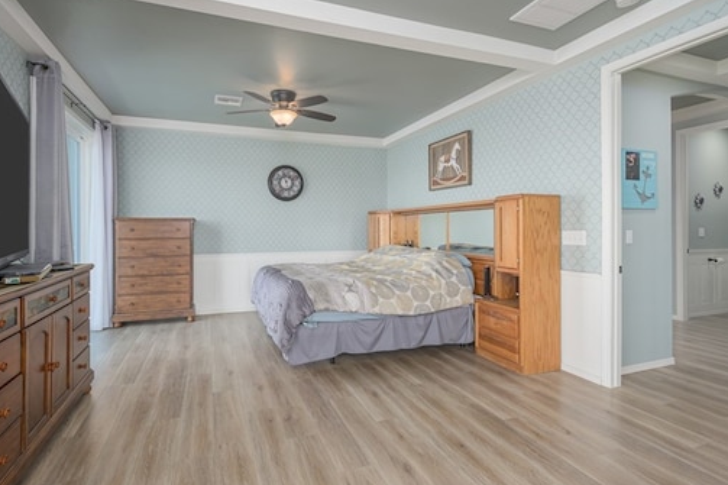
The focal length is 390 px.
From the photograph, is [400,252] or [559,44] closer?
[559,44]

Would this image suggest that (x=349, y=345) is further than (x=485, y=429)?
Yes

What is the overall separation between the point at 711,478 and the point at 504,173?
2.95m

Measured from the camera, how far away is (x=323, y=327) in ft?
11.3

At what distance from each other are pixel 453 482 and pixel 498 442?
0.51 meters

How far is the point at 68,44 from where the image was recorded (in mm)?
2951

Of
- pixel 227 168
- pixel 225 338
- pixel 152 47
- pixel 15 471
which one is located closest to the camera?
pixel 15 471

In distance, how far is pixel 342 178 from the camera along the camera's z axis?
20.9 feet

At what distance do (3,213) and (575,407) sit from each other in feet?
11.9

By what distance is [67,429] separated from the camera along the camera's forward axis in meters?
2.26

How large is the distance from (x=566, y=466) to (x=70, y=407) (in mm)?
2959

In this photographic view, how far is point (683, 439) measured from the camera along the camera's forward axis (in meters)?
2.33

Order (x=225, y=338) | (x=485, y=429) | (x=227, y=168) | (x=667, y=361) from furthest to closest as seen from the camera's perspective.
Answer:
(x=227, y=168) → (x=225, y=338) → (x=667, y=361) → (x=485, y=429)

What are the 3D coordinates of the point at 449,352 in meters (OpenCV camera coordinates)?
(0.84, 1.10, 3.92)

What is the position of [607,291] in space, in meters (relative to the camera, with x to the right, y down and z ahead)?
(1.87, 0.38, 3.10)

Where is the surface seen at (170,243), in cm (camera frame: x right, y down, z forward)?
(-250, 2, 482)

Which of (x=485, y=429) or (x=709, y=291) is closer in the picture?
(x=485, y=429)

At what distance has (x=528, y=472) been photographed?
1973mm

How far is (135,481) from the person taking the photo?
1.82 m

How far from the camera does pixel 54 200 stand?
9.17ft

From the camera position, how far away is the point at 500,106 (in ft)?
14.0

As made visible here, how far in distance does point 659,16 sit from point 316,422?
11.4ft

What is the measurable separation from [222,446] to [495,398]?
6.18ft
